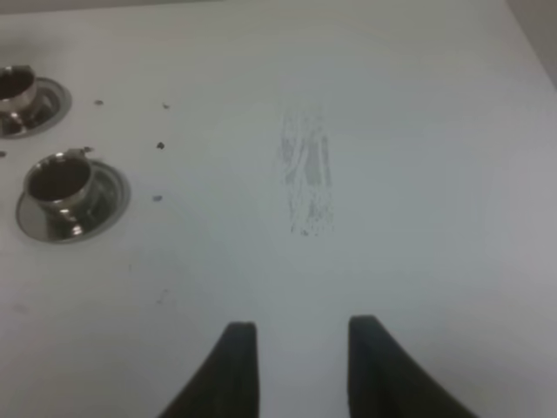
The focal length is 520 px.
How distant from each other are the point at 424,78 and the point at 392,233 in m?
0.220

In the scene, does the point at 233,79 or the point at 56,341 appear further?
the point at 233,79

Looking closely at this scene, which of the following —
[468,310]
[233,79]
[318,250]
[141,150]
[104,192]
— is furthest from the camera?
[233,79]

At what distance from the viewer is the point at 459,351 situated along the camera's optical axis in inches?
15.07

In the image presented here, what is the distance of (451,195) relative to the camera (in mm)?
475

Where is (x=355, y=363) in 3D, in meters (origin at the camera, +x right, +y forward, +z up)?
(0.016, 0.107, -0.031)

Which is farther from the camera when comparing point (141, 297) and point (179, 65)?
point (179, 65)

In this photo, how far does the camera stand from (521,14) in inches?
25.43

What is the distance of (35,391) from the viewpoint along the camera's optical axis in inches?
14.95

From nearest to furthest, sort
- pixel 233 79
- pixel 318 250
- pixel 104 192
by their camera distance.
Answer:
pixel 318 250, pixel 104 192, pixel 233 79

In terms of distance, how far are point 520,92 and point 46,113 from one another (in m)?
0.501

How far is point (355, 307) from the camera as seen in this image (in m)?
0.408

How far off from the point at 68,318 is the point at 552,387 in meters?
0.359

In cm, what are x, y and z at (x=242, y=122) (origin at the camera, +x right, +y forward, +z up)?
(-3.6, 55.2, 9.5)

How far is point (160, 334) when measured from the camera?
1.321ft

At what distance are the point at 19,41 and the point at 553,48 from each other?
25.04 inches

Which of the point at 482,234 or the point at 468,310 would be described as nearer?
the point at 468,310

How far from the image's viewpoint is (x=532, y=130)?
1.713ft

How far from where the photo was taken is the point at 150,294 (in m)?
0.425

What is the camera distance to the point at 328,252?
1.453 ft

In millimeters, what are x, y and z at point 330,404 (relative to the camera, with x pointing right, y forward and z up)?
(37, 363, -132)

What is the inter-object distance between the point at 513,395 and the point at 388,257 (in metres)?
0.134

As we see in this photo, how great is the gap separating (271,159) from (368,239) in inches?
5.16
